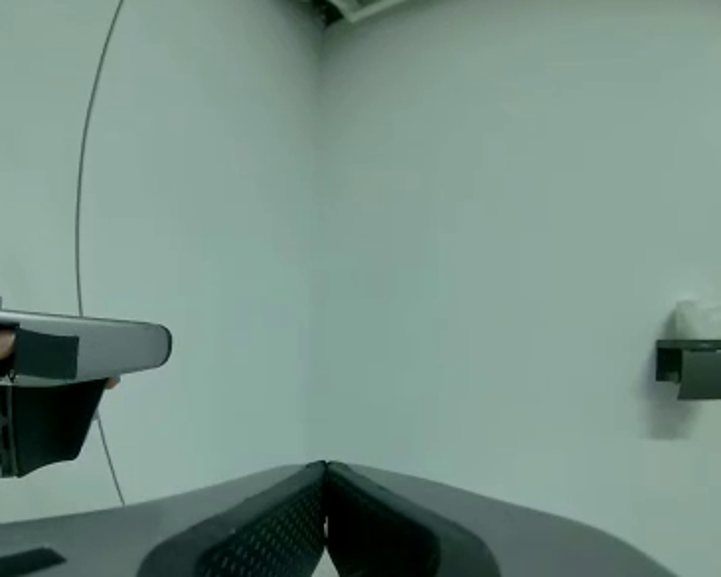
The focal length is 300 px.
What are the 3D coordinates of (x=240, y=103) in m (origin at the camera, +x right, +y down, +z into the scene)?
(-0.368, -0.598, 0.837)

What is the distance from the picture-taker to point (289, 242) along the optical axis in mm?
1009

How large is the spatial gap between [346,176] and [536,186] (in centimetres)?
66.3

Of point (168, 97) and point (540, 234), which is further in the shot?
point (540, 234)

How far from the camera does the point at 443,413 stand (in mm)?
826

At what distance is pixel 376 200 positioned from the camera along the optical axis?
3.453 ft

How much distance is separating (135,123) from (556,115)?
114.4cm

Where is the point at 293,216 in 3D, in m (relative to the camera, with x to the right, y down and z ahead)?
(-0.234, -0.259, 1.035)

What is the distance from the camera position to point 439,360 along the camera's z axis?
861mm

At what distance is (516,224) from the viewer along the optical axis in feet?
2.67

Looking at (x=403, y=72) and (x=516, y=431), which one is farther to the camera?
(x=403, y=72)

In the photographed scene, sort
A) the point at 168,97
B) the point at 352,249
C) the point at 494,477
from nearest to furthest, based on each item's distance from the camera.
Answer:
the point at 168,97
the point at 494,477
the point at 352,249

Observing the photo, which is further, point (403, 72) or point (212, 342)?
point (403, 72)

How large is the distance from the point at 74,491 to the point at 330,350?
0.84 metres

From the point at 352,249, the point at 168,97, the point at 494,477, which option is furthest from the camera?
the point at 352,249

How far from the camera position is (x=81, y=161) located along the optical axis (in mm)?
436

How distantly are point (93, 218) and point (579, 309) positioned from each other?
1146mm

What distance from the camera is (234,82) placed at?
819 mm

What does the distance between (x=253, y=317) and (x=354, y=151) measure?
75.0cm

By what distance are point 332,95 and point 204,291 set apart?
42.10 inches

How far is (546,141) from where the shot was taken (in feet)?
2.61

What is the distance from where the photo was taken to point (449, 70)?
983mm

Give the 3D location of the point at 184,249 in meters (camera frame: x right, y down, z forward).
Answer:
(-0.421, -0.101, 0.650)
